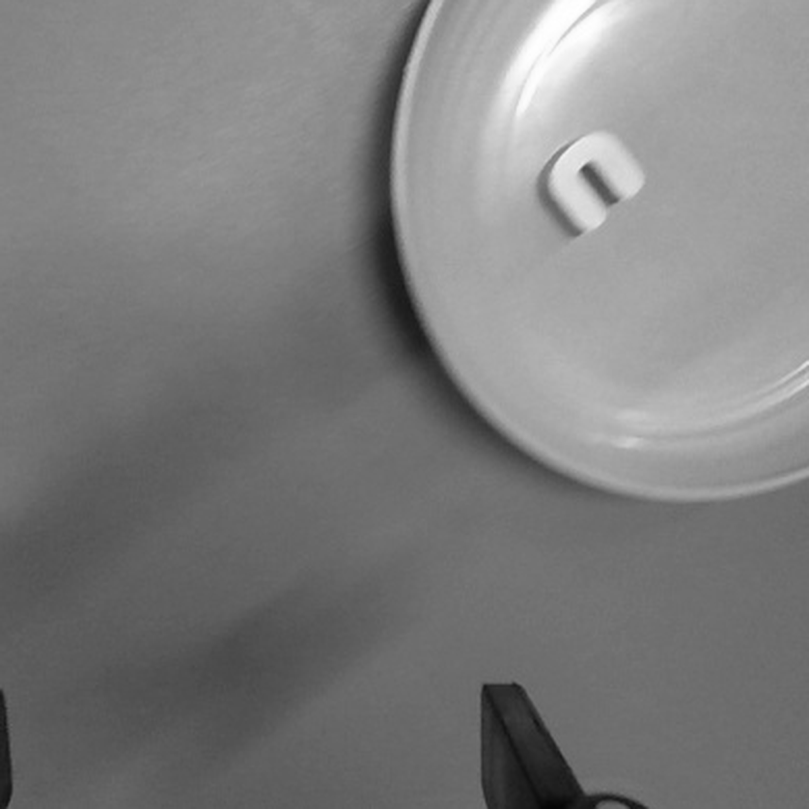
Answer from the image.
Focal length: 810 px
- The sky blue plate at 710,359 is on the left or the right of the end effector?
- Looks like right.
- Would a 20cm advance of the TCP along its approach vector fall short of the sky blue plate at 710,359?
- nope
